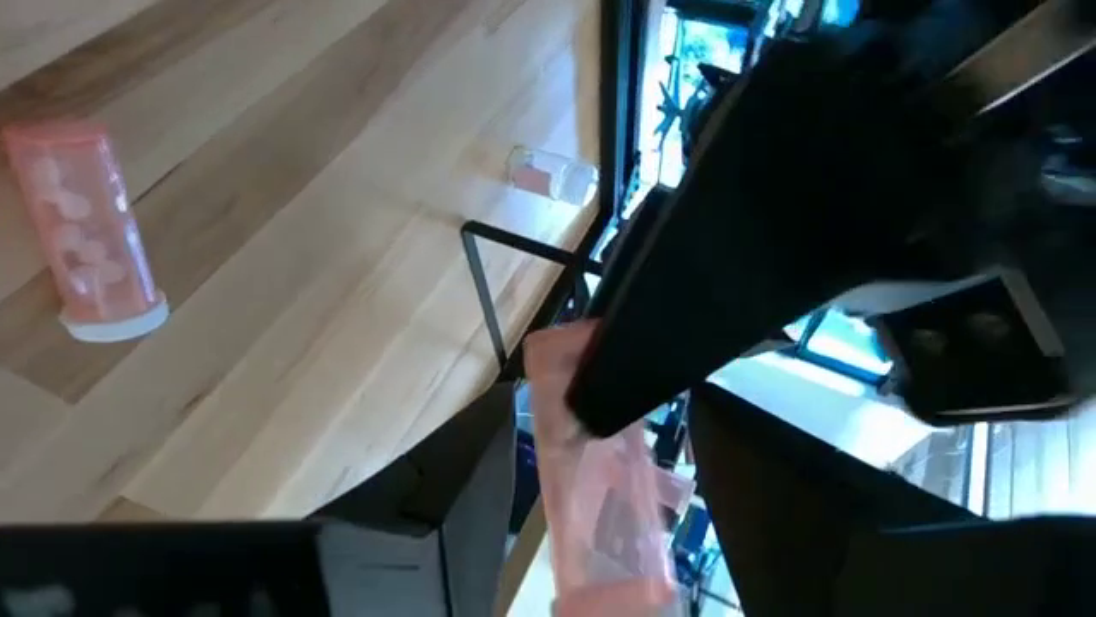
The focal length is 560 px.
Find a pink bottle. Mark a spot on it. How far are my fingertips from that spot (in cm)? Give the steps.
Where the fingertips would meet: pixel (614, 405), depth ≈ 10.9 cm
Pink bottle: pixel (115, 309), depth ≈ 17.0 cm
Ahead = object depth - fingertip depth = 17.0 - 10.9 = 6.1 cm
Right of the fingertips ≈ -14.8 cm
Down from the fingertips ≈ -1.9 cm
Straight-line distance = √(ahead² + right² + down²) = √(6.1² + (-14.8)² + (-1.9)²) = 16.1 cm
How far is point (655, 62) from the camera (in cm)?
61.6
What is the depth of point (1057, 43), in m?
0.089
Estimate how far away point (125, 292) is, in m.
0.172
